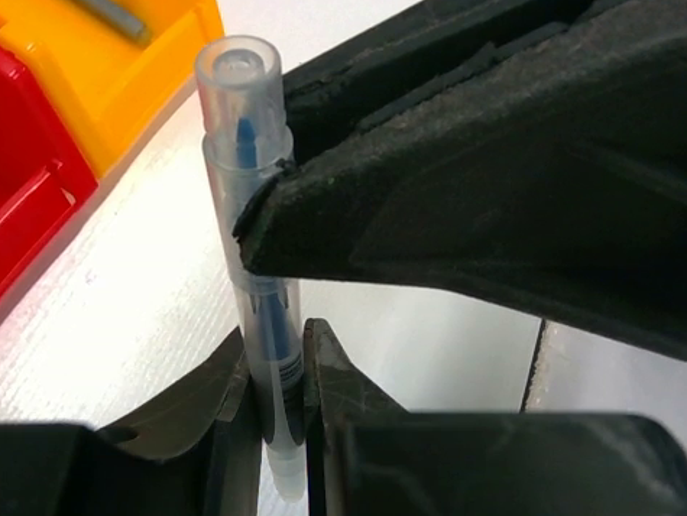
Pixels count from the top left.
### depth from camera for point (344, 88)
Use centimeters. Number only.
6.2

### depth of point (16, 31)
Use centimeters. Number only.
20.2

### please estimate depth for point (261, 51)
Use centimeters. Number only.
5.5

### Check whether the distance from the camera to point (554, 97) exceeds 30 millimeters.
Yes.

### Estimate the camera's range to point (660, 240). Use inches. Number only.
3.2

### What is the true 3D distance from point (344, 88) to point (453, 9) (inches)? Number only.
0.6

